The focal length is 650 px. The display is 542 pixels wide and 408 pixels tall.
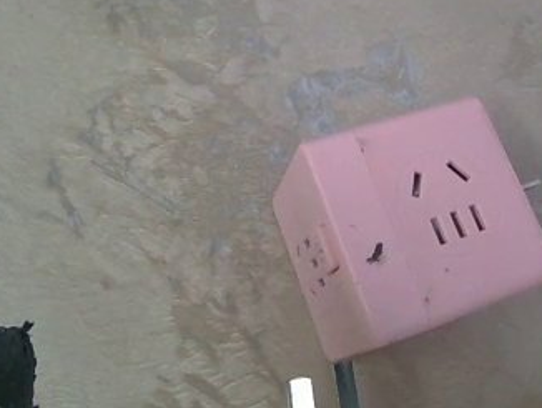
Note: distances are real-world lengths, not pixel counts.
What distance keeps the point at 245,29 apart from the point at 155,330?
118 millimetres

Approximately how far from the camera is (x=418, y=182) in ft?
0.593

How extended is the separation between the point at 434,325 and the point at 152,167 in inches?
4.47

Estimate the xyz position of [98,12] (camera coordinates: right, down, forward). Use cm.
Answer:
(-6.5, -7.3, 24.7)

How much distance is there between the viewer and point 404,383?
22.3cm

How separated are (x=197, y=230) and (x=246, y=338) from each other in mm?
40

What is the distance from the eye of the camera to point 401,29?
265mm

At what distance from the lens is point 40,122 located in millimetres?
232

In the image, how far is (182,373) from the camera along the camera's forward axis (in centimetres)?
21.5

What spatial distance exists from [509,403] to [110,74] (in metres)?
0.184

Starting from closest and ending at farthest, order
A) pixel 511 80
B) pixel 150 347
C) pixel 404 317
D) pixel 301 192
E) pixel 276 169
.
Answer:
pixel 404 317 < pixel 301 192 < pixel 150 347 < pixel 276 169 < pixel 511 80

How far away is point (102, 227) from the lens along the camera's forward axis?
22.5 centimetres

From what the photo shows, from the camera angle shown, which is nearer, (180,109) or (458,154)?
(458,154)

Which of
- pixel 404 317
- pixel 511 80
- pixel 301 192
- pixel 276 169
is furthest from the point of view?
pixel 511 80

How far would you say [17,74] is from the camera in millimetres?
236

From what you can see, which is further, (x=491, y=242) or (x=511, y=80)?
(x=511, y=80)

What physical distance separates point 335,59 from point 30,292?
0.138m

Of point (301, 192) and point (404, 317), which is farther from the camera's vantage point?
point (301, 192)

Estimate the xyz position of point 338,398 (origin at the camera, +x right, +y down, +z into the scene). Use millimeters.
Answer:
(22, 61, 210)

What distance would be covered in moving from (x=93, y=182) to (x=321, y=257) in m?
0.087

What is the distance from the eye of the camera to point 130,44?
24.5 centimetres

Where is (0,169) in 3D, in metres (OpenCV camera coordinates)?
(-0.090, -0.012, 0.225)

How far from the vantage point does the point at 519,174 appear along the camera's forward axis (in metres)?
0.253
